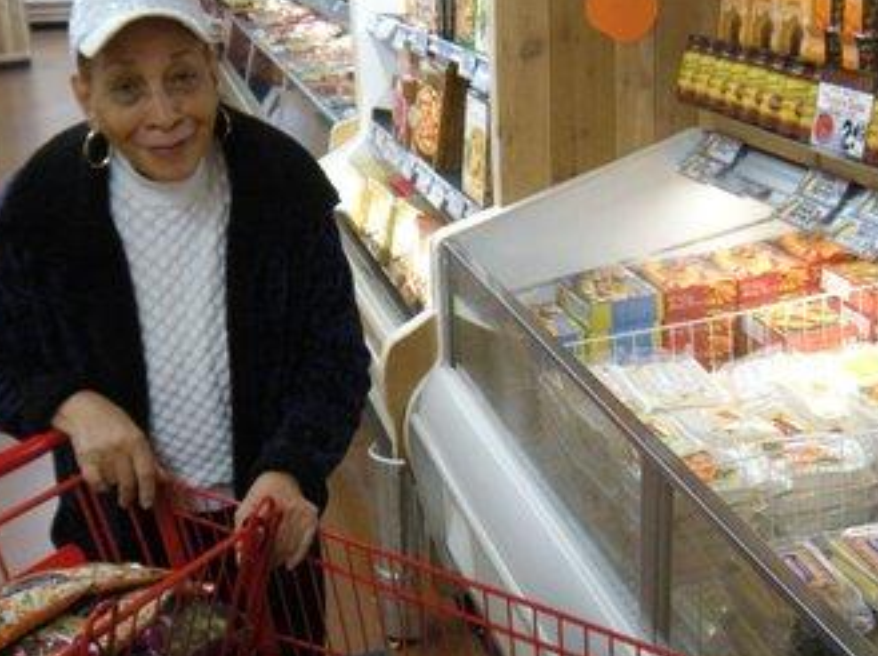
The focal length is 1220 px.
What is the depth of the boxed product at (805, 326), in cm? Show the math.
Edge pixels: (741, 338), (866, 320)
True span ~ 25.2 cm
Span in the image = sqrt((866 - 741)**2 + (338 - 320)**2) = 126 px
Depth = focal length * true span / span in the image = 1220 * 25.2 / 126 = 244.0 cm
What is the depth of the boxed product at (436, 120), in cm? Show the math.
Edge pixels: (447, 65), (440, 173)
True span ~ 34.7 cm
Span in the image = sqrt((447 - 440)**2 + (173 - 65)**2) = 108 px
Depth = focal length * true span / span in the image = 1220 * 34.7 / 108 = 392.0 cm
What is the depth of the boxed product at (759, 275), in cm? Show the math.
Edge pixels: (735, 296), (817, 275)
True span ~ 18.3 cm
Span in the image = sqrt((817 - 735)**2 + (296 - 275)**2) = 85 px
Depth = focal length * true span / span in the image = 1220 * 18.3 / 85 = 262.7 cm
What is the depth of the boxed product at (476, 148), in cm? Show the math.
Edge pixels: (475, 91), (475, 205)
True span ~ 31.9 cm
Span in the image = 205 - 91 = 114 px
Depth = focal length * true span / span in the image = 1220 * 31.9 / 114 = 341.4 cm
